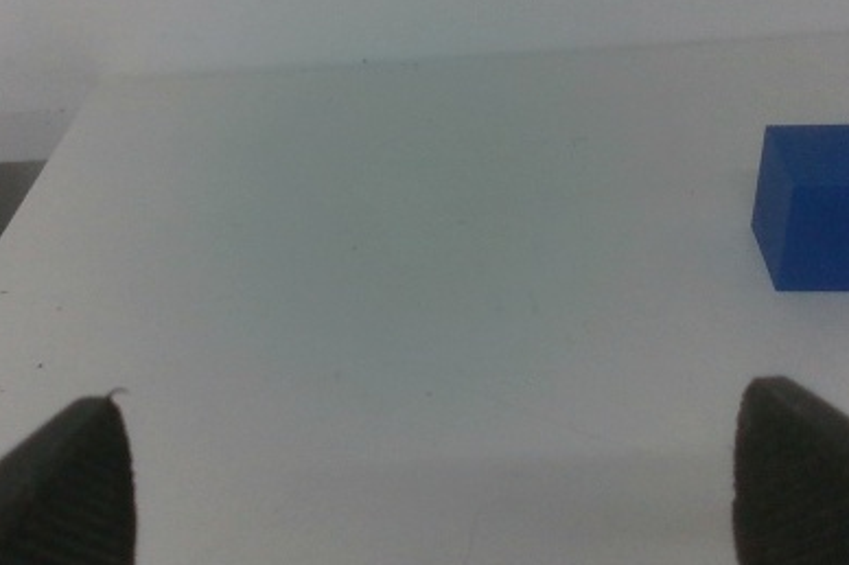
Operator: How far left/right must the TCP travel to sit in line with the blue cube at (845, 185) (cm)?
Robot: Right: 16.7 cm
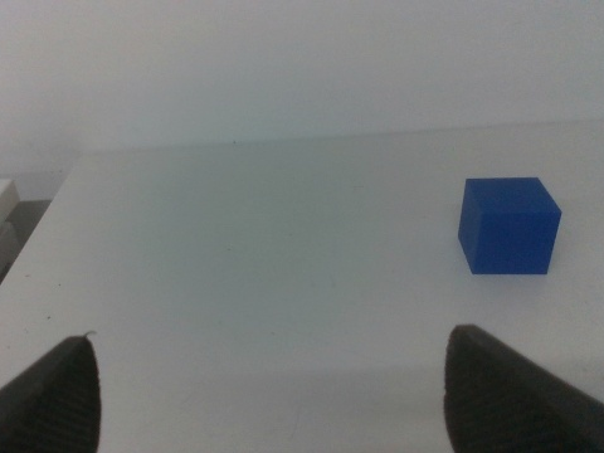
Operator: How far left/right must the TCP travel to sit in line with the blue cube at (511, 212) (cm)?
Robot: Right: 16.9 cm
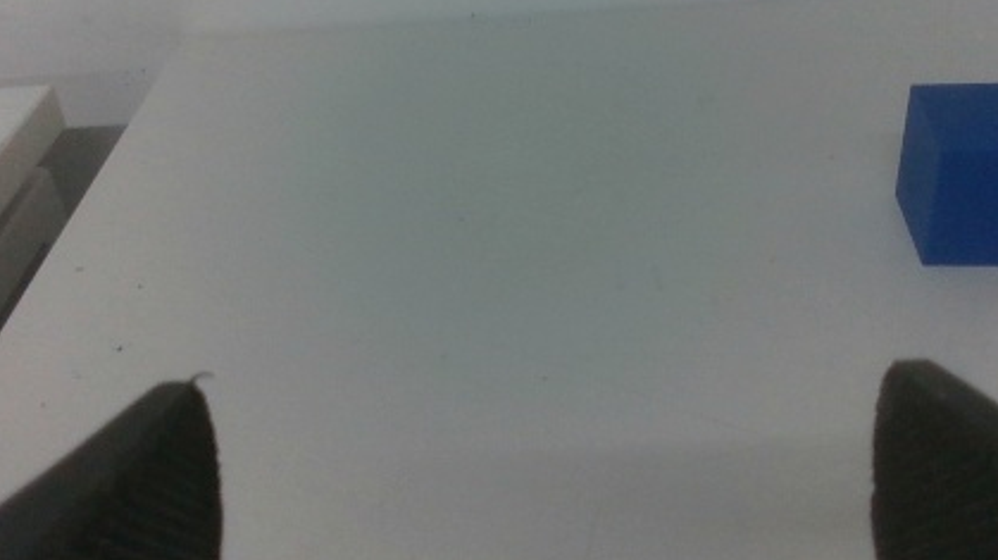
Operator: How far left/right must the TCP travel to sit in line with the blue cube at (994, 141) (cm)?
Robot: Right: 16.8 cm
